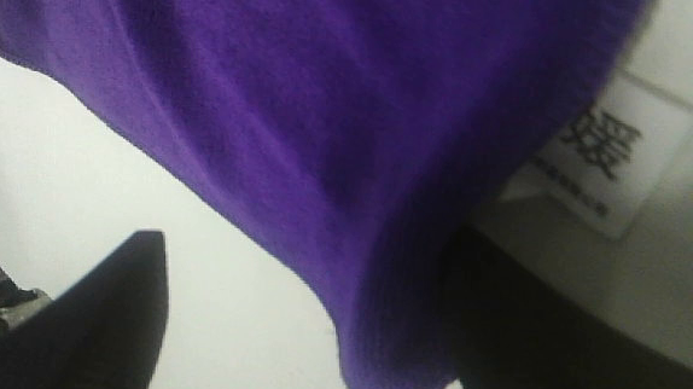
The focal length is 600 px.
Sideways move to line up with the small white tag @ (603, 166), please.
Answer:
right 41mm
